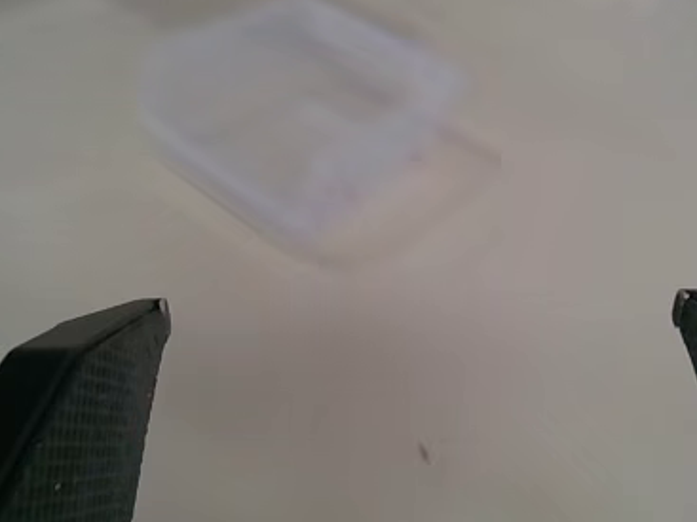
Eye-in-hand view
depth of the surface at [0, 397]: 2.7 in
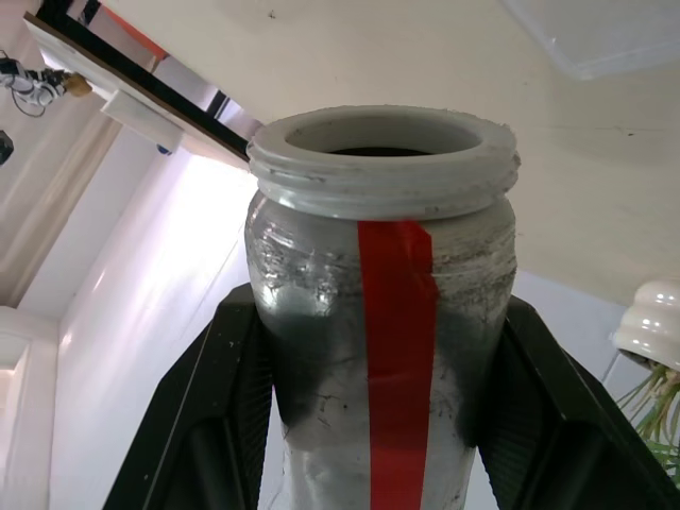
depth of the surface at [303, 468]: 3.2 in
